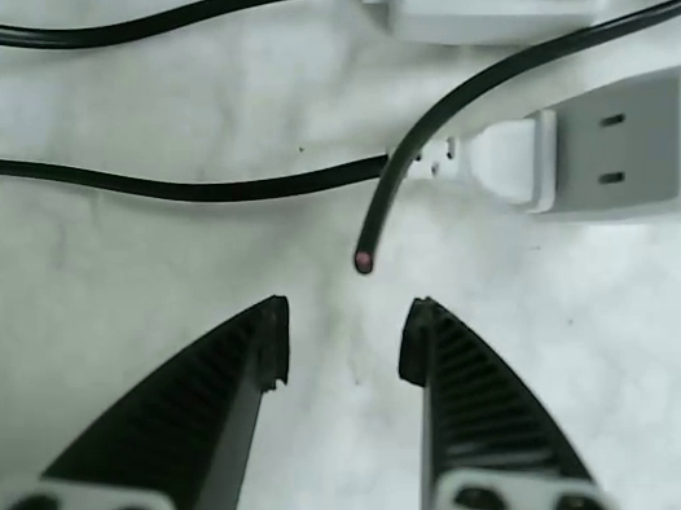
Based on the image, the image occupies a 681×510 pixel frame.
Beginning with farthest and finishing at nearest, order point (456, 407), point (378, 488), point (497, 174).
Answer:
1. point (378, 488)
2. point (497, 174)
3. point (456, 407)

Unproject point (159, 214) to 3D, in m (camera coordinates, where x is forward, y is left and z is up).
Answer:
(0.165, 0.051, 0.012)

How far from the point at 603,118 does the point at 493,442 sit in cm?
7.4

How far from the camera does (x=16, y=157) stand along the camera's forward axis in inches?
6.57

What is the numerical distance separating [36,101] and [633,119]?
0.507ft

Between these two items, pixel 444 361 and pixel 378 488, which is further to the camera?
pixel 378 488

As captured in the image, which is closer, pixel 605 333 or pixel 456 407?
pixel 456 407

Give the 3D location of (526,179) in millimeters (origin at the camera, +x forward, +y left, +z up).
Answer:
(140, -44, 18)

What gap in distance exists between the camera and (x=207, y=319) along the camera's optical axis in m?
0.165

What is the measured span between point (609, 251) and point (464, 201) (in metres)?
0.040

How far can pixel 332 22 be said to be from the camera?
0.160m

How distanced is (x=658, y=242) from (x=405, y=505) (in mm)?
98

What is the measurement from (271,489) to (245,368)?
71mm

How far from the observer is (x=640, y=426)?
158mm

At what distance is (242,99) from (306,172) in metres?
0.029

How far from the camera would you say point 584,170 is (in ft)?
0.427

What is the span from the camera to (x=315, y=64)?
160 mm

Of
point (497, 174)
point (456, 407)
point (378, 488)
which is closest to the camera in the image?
point (456, 407)

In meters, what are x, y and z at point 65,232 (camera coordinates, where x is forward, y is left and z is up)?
(0.167, 0.079, 0.007)

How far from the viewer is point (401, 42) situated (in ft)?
0.520

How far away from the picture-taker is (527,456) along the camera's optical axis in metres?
0.088

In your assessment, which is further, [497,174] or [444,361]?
[497,174]

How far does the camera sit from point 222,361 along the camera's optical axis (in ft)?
0.364
